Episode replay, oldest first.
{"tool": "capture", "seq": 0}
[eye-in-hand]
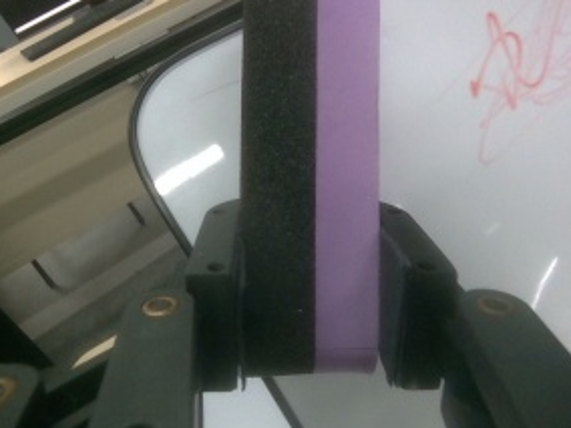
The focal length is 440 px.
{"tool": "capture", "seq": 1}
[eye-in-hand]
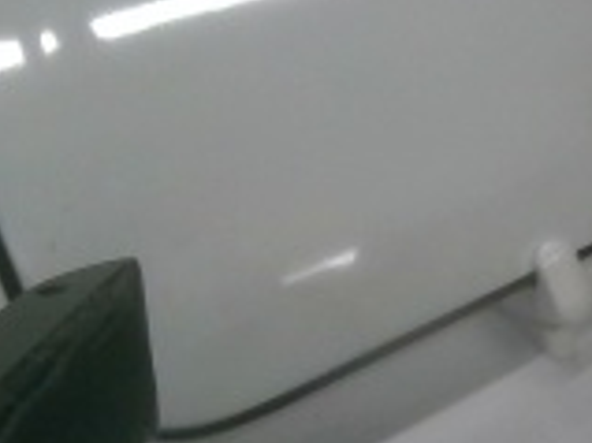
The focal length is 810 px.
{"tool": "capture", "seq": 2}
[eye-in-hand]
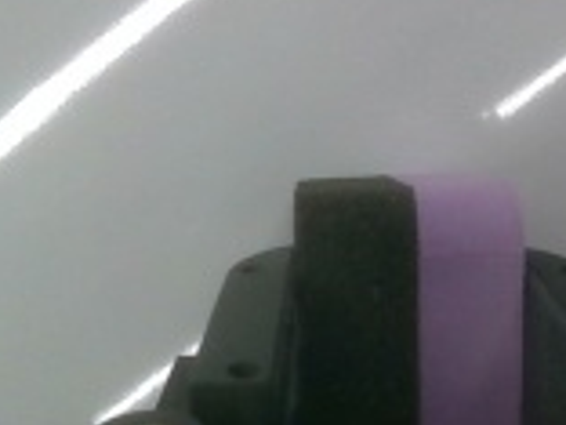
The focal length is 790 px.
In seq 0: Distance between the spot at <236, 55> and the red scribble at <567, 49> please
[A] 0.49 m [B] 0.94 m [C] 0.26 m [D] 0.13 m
[D]
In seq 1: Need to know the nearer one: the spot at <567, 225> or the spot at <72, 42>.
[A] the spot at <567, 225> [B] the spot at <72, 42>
[B]
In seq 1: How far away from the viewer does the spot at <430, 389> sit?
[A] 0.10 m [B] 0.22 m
[B]
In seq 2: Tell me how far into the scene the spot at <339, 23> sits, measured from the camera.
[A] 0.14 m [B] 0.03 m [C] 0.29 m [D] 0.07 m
[A]
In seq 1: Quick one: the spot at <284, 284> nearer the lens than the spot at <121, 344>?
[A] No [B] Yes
[A]
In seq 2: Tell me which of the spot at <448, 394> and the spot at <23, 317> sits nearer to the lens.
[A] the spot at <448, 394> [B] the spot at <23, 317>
[A]
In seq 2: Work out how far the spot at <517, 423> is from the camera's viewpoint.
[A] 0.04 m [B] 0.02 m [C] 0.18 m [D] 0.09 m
[D]
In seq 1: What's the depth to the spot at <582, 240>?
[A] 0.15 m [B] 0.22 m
[B]
